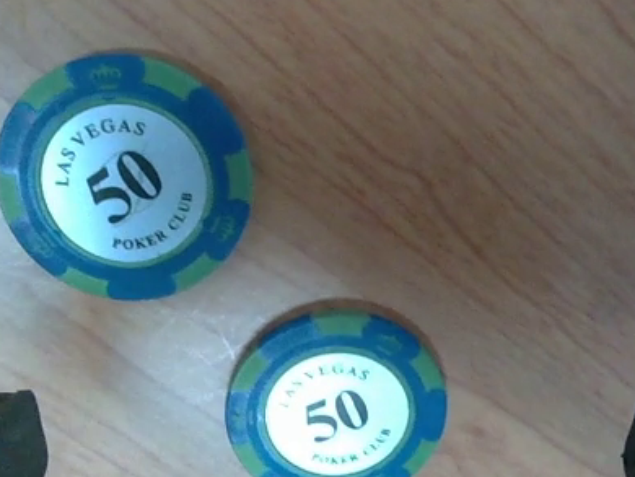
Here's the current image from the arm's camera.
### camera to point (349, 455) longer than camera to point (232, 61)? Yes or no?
yes

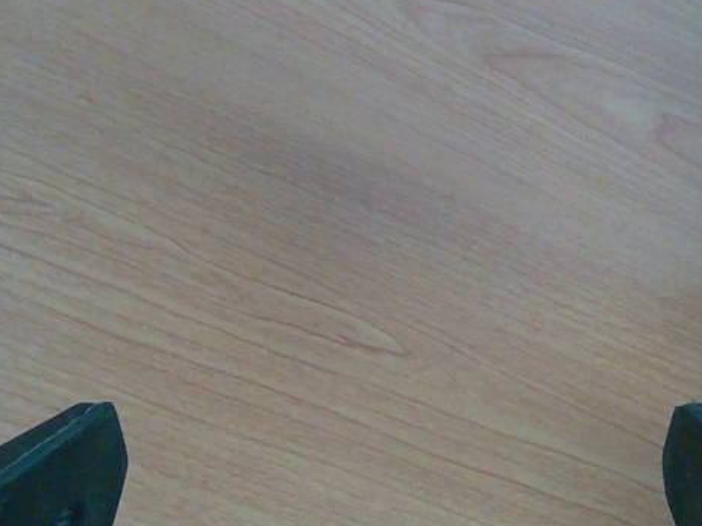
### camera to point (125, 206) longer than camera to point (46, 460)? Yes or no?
yes

